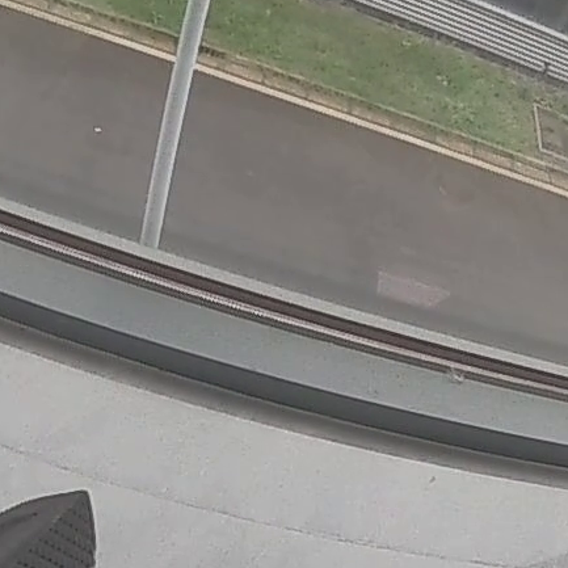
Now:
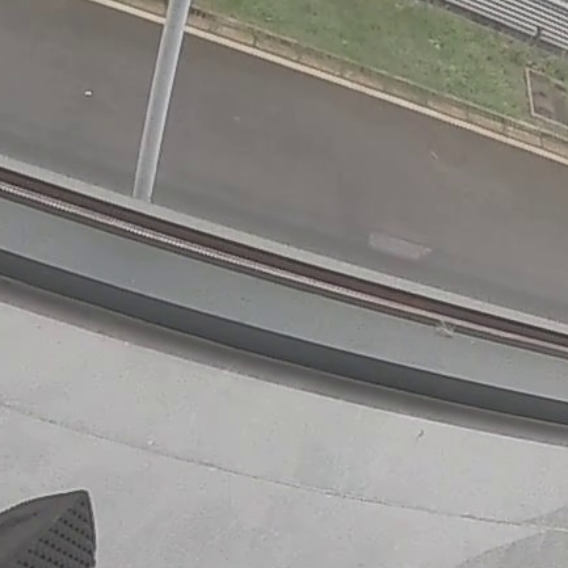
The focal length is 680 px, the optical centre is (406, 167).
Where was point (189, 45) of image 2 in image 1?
[199, 83]
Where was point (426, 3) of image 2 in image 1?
[435, 42]
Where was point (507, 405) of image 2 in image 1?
[519, 446]
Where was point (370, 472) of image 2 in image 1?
[381, 515]
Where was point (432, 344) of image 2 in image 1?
[442, 384]
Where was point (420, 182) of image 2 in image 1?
[429, 222]
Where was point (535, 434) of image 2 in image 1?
[548, 475]
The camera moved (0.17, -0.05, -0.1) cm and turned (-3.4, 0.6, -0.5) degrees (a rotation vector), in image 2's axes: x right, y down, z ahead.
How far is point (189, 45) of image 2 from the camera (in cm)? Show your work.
Match in image 1: (199, 83)
Lens distortion: too large to triangulate
Depth ~ 51.6 cm
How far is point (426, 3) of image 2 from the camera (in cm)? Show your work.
Match in image 1: (435, 42)
Lens distortion: small
With the camera's turn undone = (435, 42) rotated by (3.4, -0.6, 0.5) degrees = (429, 0)
Shift in x = 429 - 426 = 3 px, too small to triangulate
Depth ~ 49.3 cm
